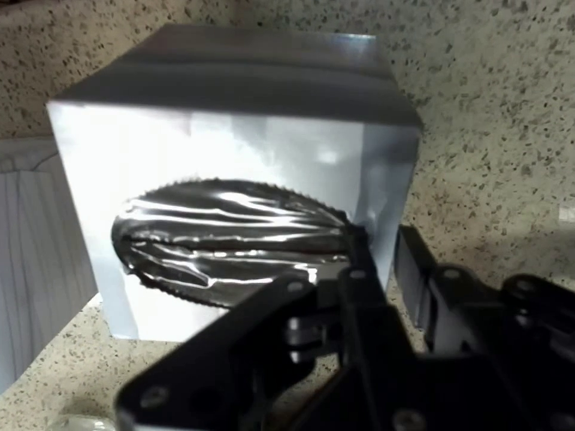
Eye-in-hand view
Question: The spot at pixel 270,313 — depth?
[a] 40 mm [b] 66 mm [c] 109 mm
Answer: c

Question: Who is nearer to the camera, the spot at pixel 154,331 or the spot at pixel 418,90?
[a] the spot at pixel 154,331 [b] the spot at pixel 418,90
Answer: a

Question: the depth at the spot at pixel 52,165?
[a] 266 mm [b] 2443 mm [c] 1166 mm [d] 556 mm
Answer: a

